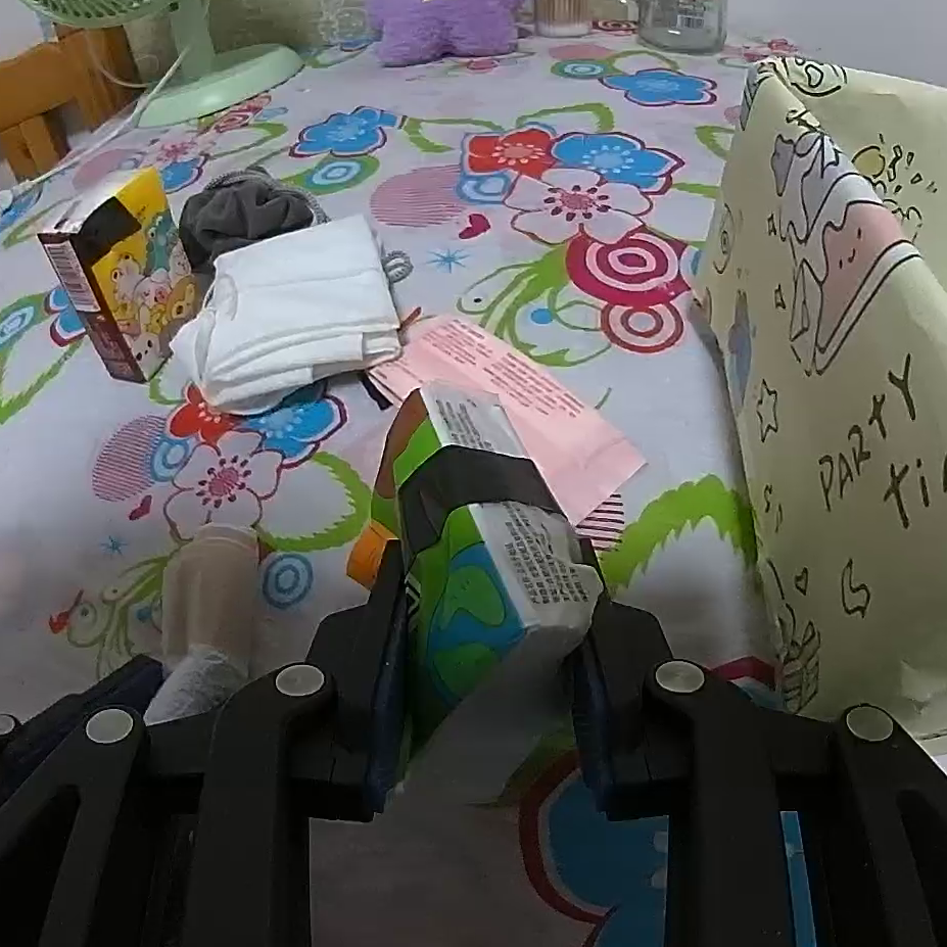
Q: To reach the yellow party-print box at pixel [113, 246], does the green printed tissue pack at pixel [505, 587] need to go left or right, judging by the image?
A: left
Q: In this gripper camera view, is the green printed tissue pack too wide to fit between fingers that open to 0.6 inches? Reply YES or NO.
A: YES
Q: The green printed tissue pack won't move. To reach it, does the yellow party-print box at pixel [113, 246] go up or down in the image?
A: down
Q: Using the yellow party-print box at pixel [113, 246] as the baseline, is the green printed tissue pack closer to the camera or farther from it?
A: closer
